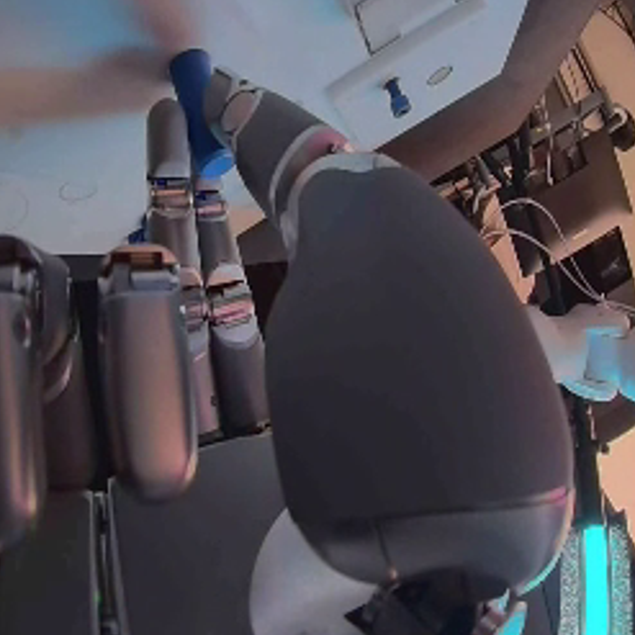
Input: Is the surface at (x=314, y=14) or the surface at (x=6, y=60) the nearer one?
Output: surface at (x=6, y=60)
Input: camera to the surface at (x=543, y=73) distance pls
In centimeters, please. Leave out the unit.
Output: 36.2
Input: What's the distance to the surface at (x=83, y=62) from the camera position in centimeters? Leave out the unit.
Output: 9.4
